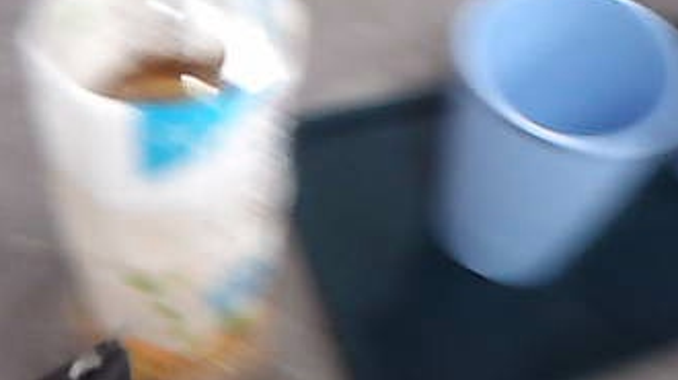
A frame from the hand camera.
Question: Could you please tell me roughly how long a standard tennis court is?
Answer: A standard tennis court is about 23.8 metres (78 feet) long.

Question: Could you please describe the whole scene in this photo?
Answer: A light blue cup, open at the top, is on the right over a dark, flat, angular surface. On the left is a whitish container or package with a bright blue patch and something brownish showing near its top. The background is greyish, and a small dark object shows at the bottom left edge.

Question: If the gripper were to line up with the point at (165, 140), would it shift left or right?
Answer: left

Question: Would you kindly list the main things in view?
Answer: Light blue cup, whitish patterned container, dark flat surface

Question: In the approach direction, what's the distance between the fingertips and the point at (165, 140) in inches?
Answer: 3.8

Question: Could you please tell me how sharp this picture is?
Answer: The picture is quite blurry, especially on the left side.

